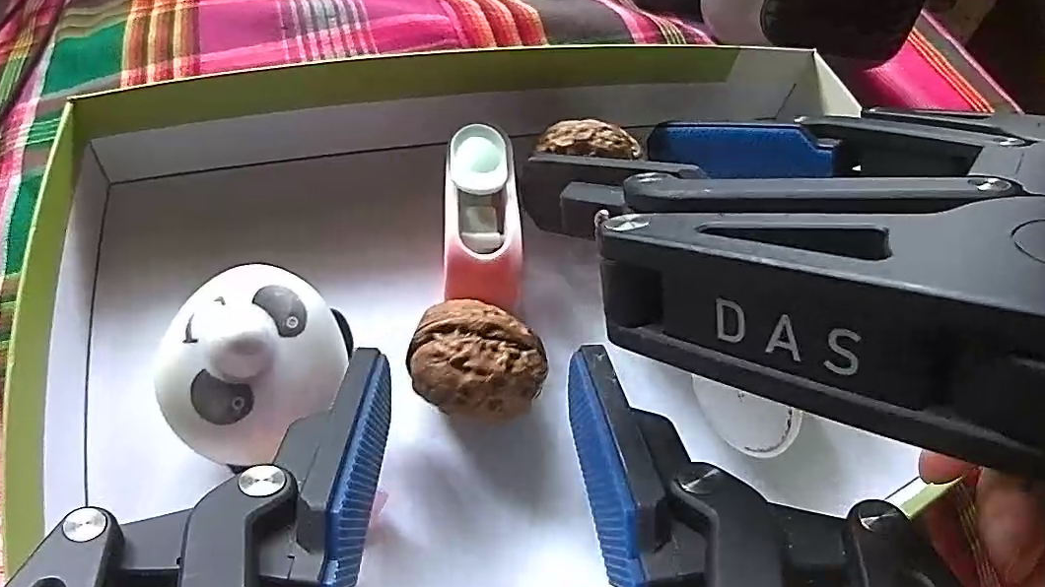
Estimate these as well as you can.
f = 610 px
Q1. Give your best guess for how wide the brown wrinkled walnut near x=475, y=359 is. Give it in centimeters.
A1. 2.8 centimeters or so.

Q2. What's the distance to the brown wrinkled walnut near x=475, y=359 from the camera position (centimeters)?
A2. Close to 11.8 centimeters.

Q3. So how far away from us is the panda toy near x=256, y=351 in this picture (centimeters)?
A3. Roughly 11.4 centimeters from the viewpoint.

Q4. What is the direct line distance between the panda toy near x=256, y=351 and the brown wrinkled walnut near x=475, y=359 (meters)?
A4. Just about 0.044 meters.

